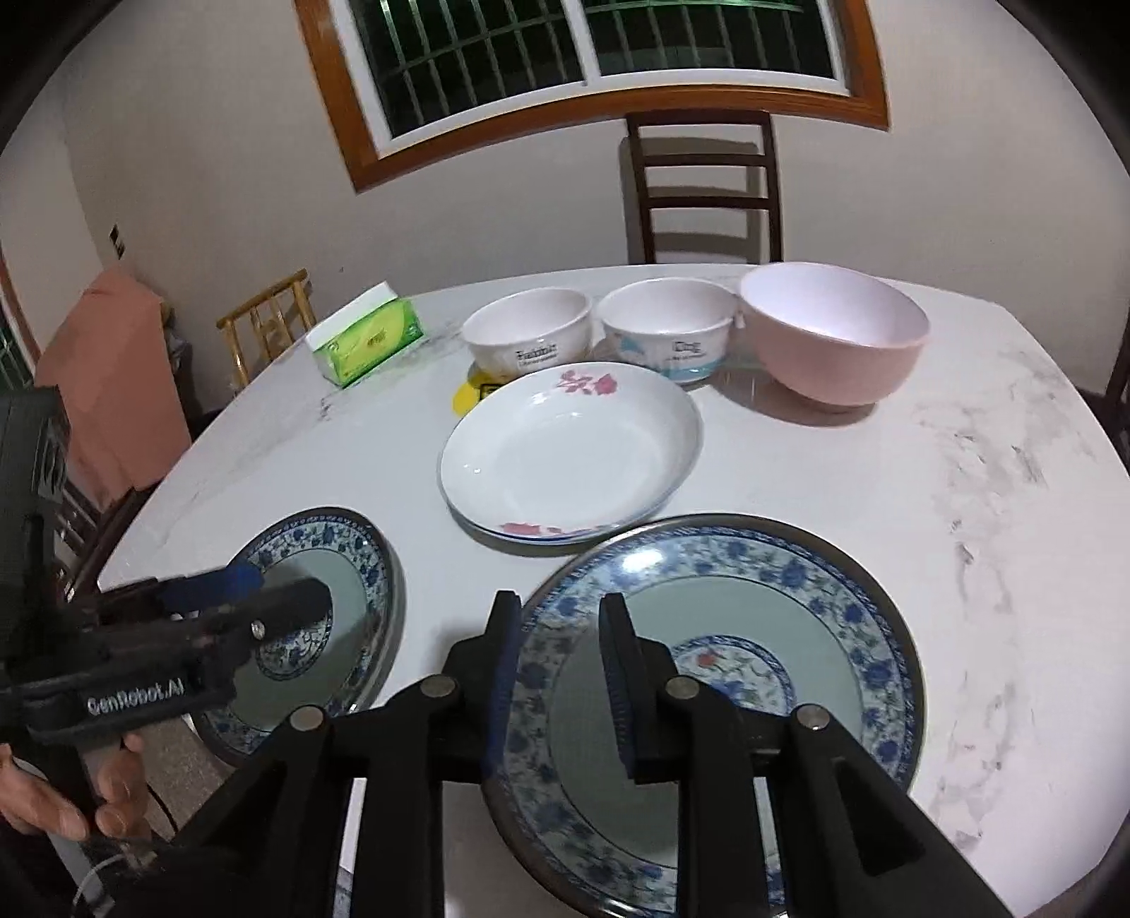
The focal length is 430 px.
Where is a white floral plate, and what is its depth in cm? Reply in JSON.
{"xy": [572, 452], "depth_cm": 30.0}
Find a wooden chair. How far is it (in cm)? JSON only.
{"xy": [268, 318], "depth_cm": 127.5}
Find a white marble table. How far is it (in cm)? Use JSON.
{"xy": [882, 494], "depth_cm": 21.8}
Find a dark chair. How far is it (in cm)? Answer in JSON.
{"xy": [711, 203], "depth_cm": 80.1}
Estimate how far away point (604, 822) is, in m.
0.136
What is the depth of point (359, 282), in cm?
126.9
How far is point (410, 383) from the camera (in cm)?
44.5
